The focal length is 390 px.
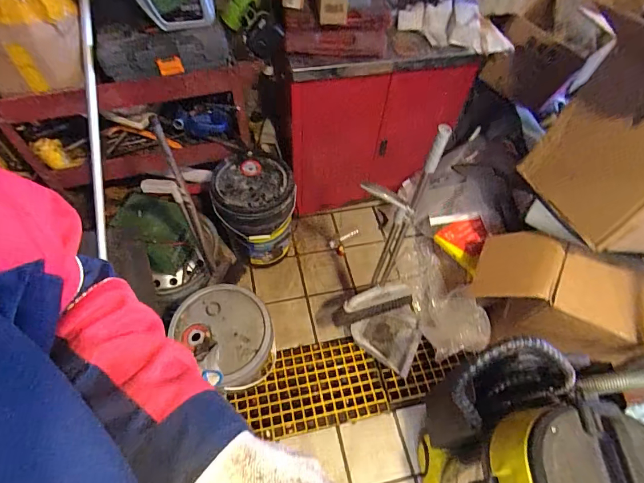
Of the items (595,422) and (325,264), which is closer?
(595,422)

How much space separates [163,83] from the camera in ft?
4.144

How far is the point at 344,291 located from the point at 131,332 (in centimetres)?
137.3

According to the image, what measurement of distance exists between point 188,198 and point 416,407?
108.7 centimetres

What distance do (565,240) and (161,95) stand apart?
1345mm

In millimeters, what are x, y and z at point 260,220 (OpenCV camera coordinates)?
(-220, -75, 1384)

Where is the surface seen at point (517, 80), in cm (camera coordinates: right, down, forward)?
(84.6, -69.5, 166.7)

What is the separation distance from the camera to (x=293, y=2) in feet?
3.882

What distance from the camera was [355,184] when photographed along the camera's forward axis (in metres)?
1.745

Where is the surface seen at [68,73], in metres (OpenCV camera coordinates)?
(-0.762, -0.504, 1.159)

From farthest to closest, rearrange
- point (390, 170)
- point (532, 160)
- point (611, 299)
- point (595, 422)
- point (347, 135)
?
1. point (390, 170)
2. point (347, 135)
3. point (532, 160)
4. point (611, 299)
5. point (595, 422)

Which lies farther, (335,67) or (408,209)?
(335,67)

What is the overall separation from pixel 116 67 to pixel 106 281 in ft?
3.622

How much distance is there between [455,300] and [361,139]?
734 mm

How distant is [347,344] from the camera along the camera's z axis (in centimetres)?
154.9

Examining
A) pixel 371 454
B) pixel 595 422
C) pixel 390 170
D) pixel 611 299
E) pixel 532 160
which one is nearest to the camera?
pixel 595 422

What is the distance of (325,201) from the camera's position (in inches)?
72.01

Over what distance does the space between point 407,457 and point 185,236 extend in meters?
1.132

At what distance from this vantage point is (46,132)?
1.337 m

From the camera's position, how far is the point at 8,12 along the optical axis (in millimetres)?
1020

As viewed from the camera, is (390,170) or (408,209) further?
(390,170)

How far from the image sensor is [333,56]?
1283 mm

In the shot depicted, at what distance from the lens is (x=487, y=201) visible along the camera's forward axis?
1.702 metres
